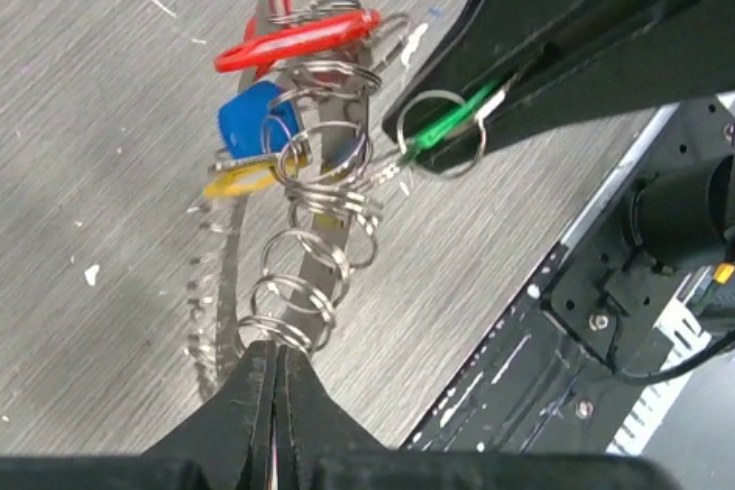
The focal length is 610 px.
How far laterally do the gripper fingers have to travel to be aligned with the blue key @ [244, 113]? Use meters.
0.009 meters left, approximately.
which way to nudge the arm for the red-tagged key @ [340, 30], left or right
Right, no doubt.
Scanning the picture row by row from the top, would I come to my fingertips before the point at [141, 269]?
No.
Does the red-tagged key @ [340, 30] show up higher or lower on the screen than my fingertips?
The red-tagged key @ [340, 30] is higher in the photo.
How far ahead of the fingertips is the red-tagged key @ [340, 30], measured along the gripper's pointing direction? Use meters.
Roughly 0.060 meters.
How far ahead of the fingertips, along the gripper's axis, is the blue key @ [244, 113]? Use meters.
0.066 meters along the approach axis.
